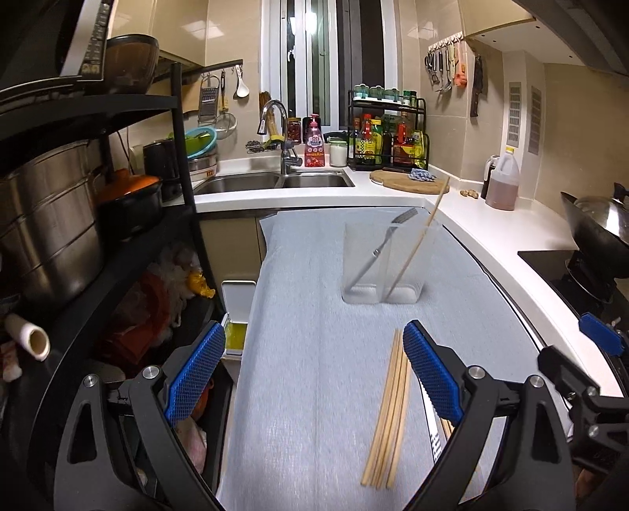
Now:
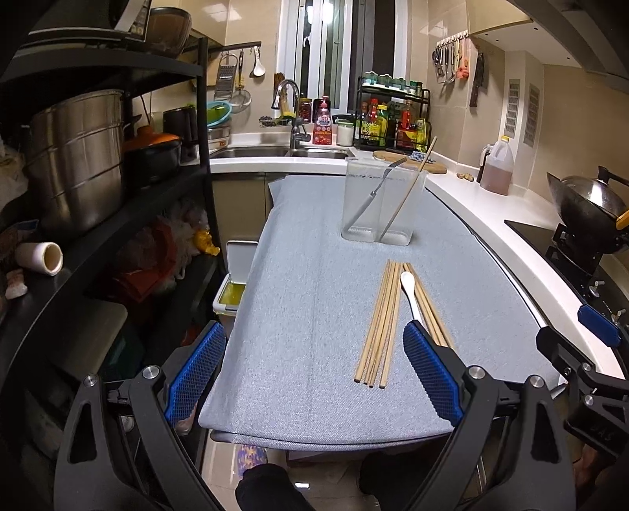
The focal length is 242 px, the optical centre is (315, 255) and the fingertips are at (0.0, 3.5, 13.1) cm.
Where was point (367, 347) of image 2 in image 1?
[375, 446]
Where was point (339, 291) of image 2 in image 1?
[343, 381]
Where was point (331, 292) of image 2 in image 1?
[334, 382]
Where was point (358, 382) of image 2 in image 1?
[365, 486]
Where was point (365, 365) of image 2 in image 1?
[372, 466]
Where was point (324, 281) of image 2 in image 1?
[326, 368]
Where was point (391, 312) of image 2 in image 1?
[400, 402]
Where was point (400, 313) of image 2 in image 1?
[410, 400]
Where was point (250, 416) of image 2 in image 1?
out of view
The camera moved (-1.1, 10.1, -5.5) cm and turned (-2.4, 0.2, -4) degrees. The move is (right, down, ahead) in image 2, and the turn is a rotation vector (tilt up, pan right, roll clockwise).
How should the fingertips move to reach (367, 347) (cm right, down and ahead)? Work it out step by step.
Same point in image 1: (375, 446)
Lens distortion: too large to triangulate
Estimated depth ≈ 26.1 cm
Right of the camera ≈ 6.1 cm
Down from the camera ≈ 10.6 cm
Offset = (right, down, depth) - fingertips = (6.1, 10.6, 26.1) - (0.0, 3.5, 13.1) = (6.1, 7.1, 13.0) cm
Between the fingers? no
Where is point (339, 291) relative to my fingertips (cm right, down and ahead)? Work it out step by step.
Same point in image 1: (343, 381)
Lens distortion: too large to triangulate
Estimated depth ≈ 34.4 cm
Right of the camera ≈ 3.6 cm
Down from the camera ≈ 5.2 cm
Offset = (right, down, depth) - fingertips = (3.6, 5.2, 34.4) - (0.0, 3.5, 13.1) = (3.6, 1.7, 21.3) cm
Between the fingers? no
